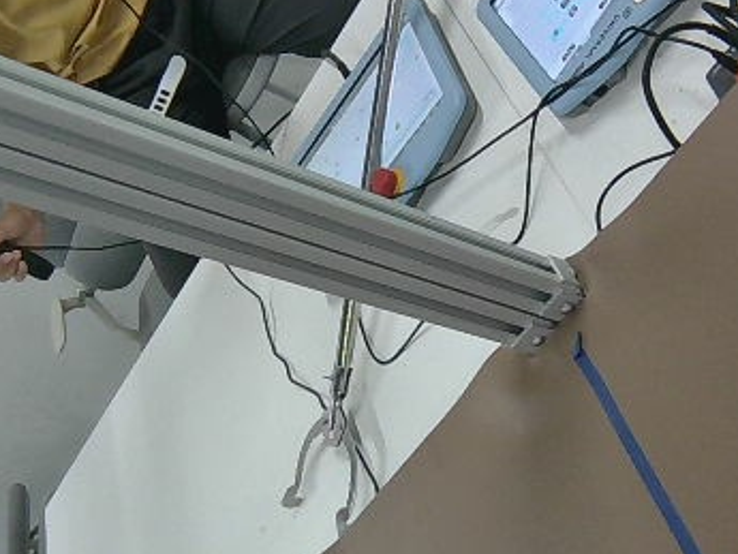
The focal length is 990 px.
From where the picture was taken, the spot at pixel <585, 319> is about 0.66 m away.
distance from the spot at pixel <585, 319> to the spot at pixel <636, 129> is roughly 0.23 m
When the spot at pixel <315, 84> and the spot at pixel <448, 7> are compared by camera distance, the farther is the spot at pixel <315, 84>.
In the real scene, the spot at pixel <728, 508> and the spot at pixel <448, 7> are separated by 0.72 m, point to point.
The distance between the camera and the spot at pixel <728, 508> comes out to 0.54 m.
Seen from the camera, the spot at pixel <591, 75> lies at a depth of 0.84 m.
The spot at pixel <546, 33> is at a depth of 0.90 m.
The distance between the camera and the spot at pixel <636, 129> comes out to 0.82 m.
